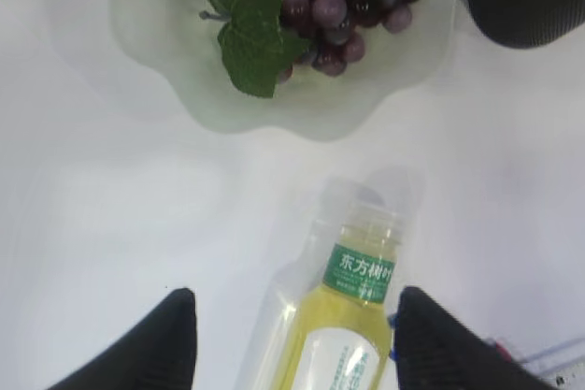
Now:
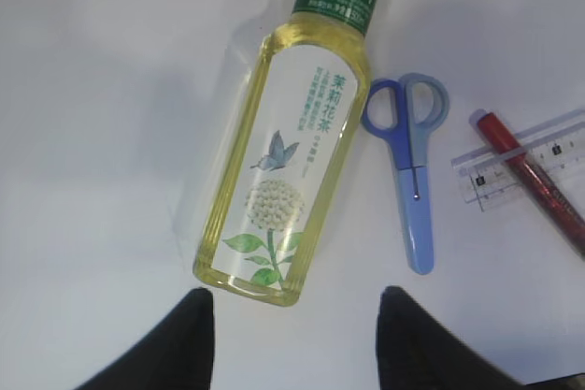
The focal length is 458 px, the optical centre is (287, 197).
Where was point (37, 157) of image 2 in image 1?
hidden
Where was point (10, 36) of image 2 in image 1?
[95, 283]
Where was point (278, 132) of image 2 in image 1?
out of view
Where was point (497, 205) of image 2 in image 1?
out of view
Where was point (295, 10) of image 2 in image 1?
[324, 282]
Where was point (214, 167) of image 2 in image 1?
[256, 388]
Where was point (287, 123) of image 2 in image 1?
out of view
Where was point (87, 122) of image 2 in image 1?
hidden
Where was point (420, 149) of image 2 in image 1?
hidden
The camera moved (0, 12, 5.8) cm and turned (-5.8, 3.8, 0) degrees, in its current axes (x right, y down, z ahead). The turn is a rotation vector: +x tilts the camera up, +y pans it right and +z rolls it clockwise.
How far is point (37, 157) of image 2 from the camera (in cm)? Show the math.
Match in image 1: hidden, so can't triangulate
Depth by eye ≈ 27.4 cm
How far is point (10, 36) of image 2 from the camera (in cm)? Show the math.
Match in image 1: (95, 283)
Lens distortion: small
Without the rotation = (95, 283) rotated by (5.8, -3.8, 0) degrees = (61, 238)
Parallax in y = 238 - 36 = 202 px
Pixels from centre = 238 - 197 = 41 px
Depth = (focal length · move down - pixels from centre · move ahead) / parallax = (458 · 12 - 41 · 5.8) / 202 = (5496 - 237.8) / 202 = 5258.2 / 202 = 26.0 cm
